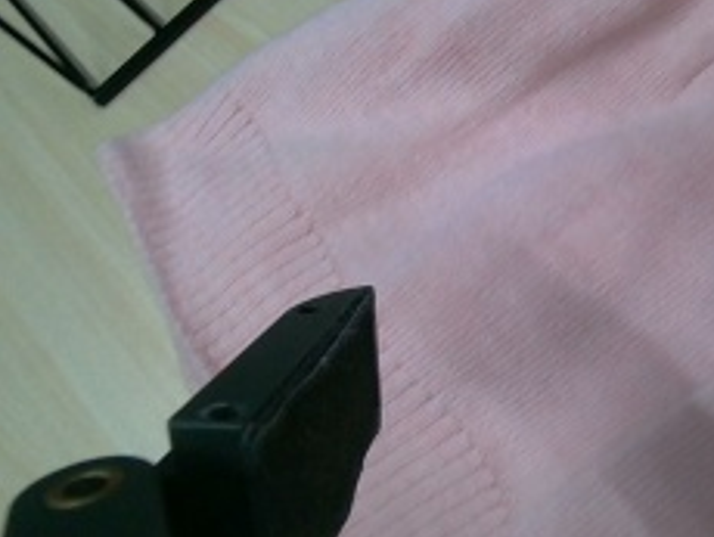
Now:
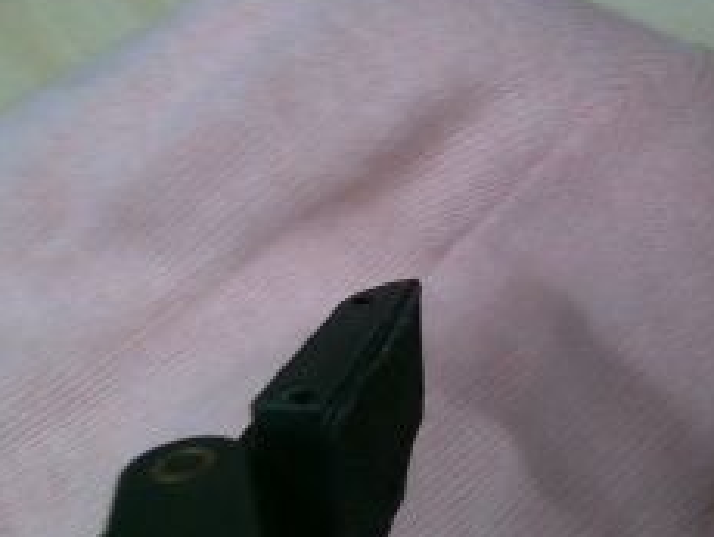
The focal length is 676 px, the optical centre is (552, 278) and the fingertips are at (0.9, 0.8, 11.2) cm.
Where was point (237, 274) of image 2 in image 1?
[522, 102]
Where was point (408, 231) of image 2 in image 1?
[662, 66]
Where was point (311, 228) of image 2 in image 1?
[588, 64]
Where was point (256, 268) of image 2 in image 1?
[537, 98]
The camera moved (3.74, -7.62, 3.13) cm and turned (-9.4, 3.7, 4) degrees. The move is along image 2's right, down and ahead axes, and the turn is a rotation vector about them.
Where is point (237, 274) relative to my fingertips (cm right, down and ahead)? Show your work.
Match in image 1: (522, 102)
Lens distortion: small
Without the rotation = (522, 102) rotated by (9.4, -3.7, -4) degrees = (458, -20)
Disparity in y = -20 − 274 = -294 px
Pixels from centre = -20 − 278 = -298 px
Depth = (focal length × move down − pixels from centre × move ahead) / disparity = (676 × (-7.62) − (-298) × 3.13) / (-294) = (-5151.12 − (-932.74)) / (-294) = -4218.38 / (-294) = 14.3 cm
Right of the camera = (x − centre x) × depth / focal length = (237 − 552) × 14.3 / 676 = -6.7 cm
Down from the camera = (y − centre y) × depth / focal length = (274 − 278) × 14.3 / 676 = -0.1 cm
From the fingertips = (right, down, depth) − fingertips = (-6.7, -0.1, 14.3) − (0.9, 0.8, 11.2) = (-7.6, -0.9, 3.1) cm
Between the fingers? no
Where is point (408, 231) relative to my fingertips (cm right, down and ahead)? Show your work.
Match in image 1: (662, 66)
Lens distortion: small
Without the rotation = (662, 66) rotated by (9.4, -3.7, -4) degrees = (604, -68)
Disparity in y = -68 − 231 = -299 px
Pixels from centre = -68 − 278 = -346 px
Depth = (focal length × move down − pixels from centre × move ahead) / disparity = (676 × (-7.62) − (-346) × 3.13) / (-299) = (-5151.12 − (-1082.98)) / (-299) = -4068.14 / (-299) = 13.6 cm
Right of the camera = (x − centre x) × depth / focal length = (408 − 552) × 13.6 / 676 = -2.9 cm
Down from the camera = (y − centre y) × depth / focal length = (231 − 278) × 13.6 / 676 = -0.9 cm
From the fingertips = (right, down, depth) − fingertips = (-2.9, -0.9, 13.6) − (0.9, 0.8, 11.2) = (-3.8, -1.7, 2.4) cm
Between the fingers? no
